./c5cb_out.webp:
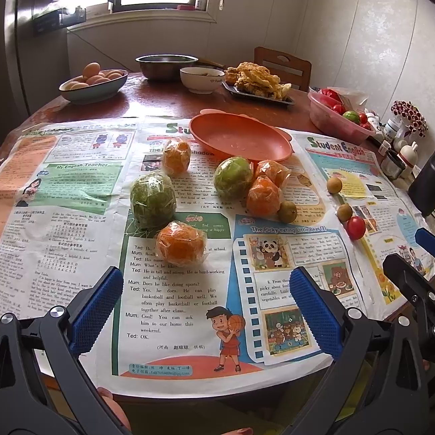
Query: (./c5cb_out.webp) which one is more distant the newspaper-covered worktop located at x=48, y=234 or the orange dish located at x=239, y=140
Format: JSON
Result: {"answer": "orange dish"}
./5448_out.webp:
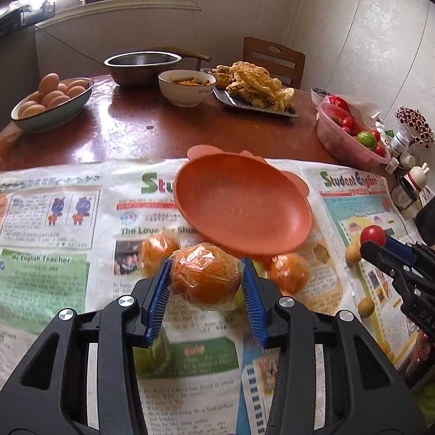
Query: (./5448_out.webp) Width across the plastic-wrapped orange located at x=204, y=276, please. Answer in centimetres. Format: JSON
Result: {"answer_cm": 3.6}
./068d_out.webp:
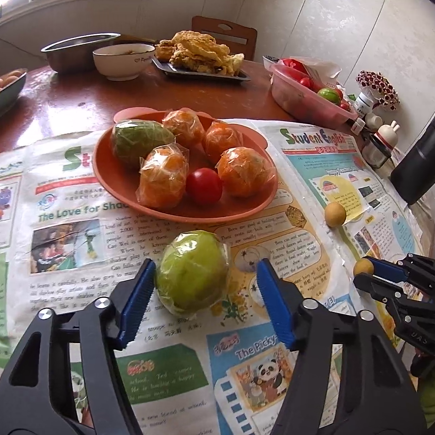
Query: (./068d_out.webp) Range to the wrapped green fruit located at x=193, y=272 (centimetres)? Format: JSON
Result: {"answer_cm": 9.8}
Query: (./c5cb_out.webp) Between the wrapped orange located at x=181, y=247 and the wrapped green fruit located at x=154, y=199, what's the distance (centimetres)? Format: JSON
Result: {"answer_cm": 5.0}
